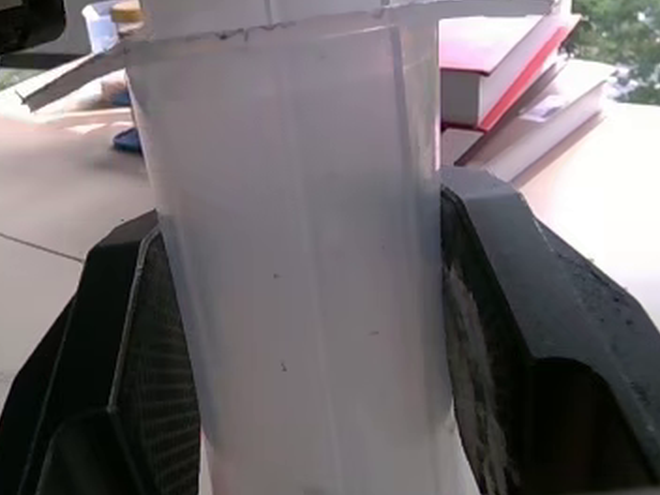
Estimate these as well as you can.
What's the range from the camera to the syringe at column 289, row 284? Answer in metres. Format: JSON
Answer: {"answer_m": 0.084}
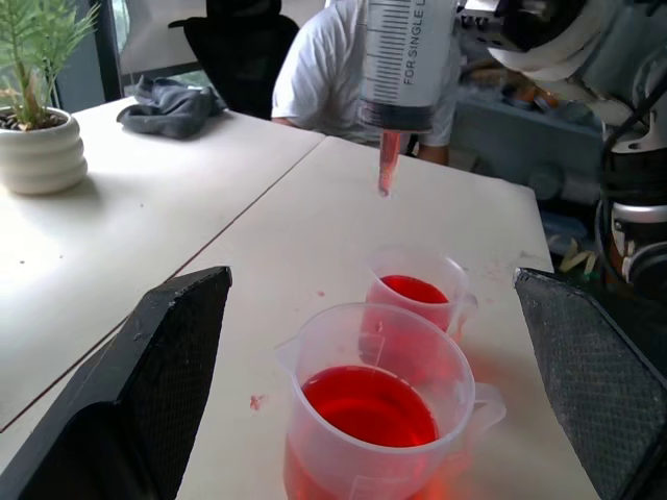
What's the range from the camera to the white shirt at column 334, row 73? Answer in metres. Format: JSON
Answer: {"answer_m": 0.942}
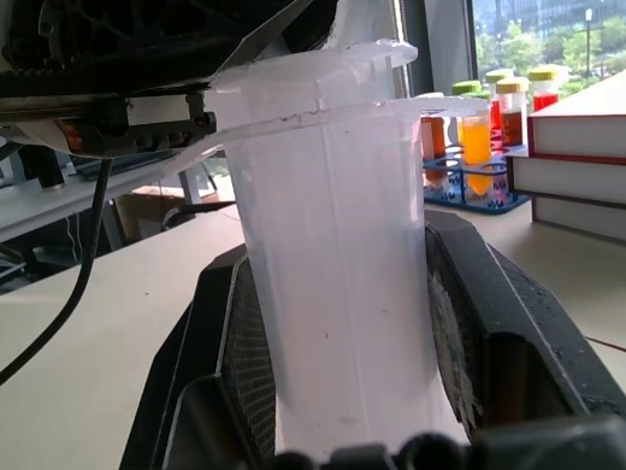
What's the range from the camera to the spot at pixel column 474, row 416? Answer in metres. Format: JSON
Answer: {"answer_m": 0.067}
